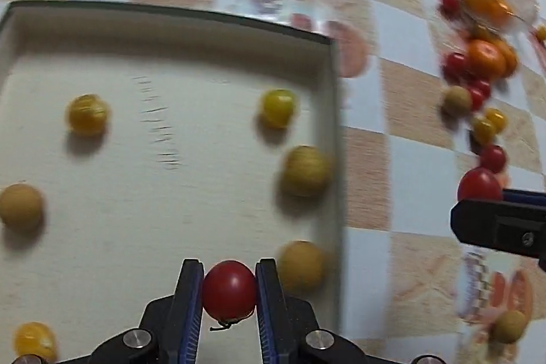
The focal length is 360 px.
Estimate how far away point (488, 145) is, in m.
0.226
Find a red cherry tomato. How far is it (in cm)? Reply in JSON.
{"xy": [228, 291], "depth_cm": 11.0}
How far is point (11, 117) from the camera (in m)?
0.190
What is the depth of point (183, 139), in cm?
20.0
